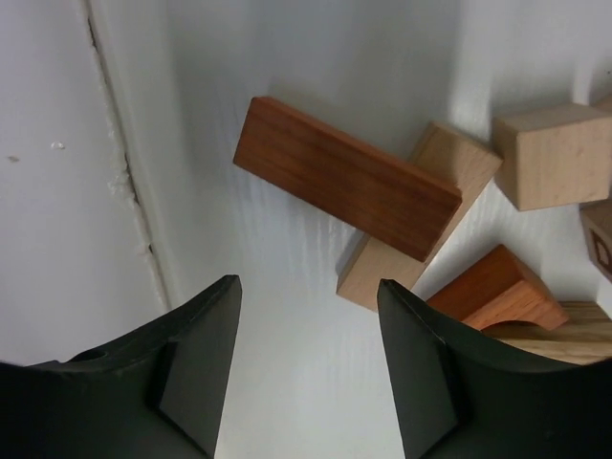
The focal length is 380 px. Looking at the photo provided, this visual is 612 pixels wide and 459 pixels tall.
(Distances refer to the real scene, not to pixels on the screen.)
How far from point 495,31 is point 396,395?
13.2 centimetres

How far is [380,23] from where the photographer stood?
0.458 ft

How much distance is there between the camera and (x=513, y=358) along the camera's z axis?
7.2 centimetres

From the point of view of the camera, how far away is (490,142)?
15.3cm

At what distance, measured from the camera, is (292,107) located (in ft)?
0.517

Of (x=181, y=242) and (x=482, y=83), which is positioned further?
(x=181, y=242)

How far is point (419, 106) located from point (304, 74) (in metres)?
0.048

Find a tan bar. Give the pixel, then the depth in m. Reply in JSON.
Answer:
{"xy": [449, 167], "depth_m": 0.147}

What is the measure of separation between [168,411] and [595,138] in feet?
0.482

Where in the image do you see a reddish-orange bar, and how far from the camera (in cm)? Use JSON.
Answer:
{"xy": [344, 177], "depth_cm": 14.6}

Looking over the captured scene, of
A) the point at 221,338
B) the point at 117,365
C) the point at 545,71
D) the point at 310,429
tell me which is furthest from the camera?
the point at 310,429

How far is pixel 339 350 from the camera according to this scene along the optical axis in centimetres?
21.5

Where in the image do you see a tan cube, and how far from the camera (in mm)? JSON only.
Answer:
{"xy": [555, 153], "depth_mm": 127}

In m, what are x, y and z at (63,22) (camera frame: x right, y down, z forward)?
(-0.101, -0.086, 0.151)

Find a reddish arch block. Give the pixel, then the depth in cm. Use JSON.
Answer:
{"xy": [497, 292], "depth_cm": 15.6}

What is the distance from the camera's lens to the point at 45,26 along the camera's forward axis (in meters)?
0.152

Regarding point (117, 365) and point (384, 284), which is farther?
point (384, 284)

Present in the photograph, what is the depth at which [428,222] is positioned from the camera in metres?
0.145

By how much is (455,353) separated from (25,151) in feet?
0.682

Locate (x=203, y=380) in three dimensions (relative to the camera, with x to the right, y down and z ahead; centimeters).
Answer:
(-2.9, 3.9, 10.0)

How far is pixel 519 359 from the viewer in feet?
0.232
